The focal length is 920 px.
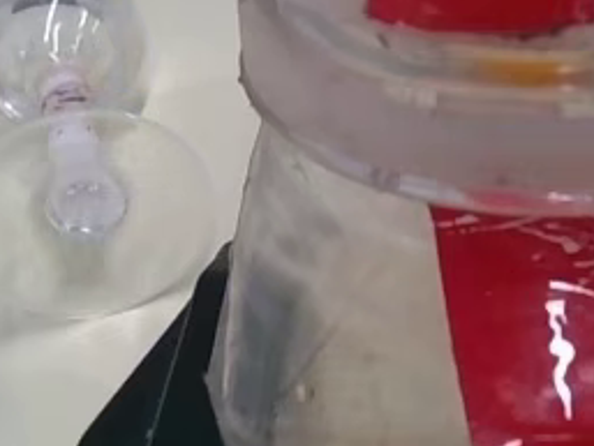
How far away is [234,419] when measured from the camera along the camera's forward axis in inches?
2.56

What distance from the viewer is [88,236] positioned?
12.42 inches

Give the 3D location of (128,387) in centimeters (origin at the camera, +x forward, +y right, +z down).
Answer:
(7.1, -1.2, 1.2)

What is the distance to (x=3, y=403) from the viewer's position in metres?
0.267

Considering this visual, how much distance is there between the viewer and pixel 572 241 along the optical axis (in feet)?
0.187

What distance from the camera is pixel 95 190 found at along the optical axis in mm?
328

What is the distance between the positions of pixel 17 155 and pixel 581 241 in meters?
0.320

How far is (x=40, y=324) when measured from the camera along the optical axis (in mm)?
289

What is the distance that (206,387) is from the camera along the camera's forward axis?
2.75 inches

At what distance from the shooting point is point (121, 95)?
0.367 m

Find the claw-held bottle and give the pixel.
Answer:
(551,299)

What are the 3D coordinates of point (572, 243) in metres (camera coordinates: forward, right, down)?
(0.057, 0.018, 0.001)
